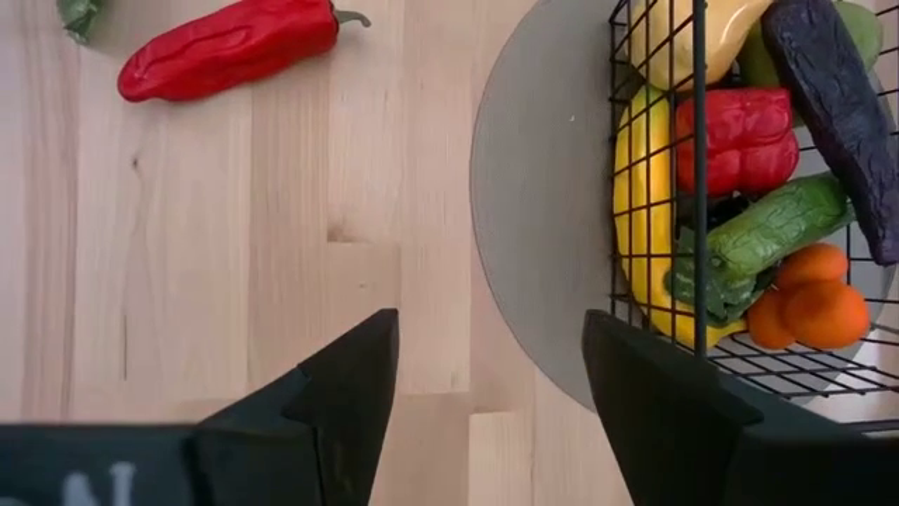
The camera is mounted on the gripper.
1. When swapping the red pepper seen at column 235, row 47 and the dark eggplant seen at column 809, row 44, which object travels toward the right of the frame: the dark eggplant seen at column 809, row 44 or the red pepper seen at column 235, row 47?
the red pepper
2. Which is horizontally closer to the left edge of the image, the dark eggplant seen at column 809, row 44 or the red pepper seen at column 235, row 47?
the red pepper
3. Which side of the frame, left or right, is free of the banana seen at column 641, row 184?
left
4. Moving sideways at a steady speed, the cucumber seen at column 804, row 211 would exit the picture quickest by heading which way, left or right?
right
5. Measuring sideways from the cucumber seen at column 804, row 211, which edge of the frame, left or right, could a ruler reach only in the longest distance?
left
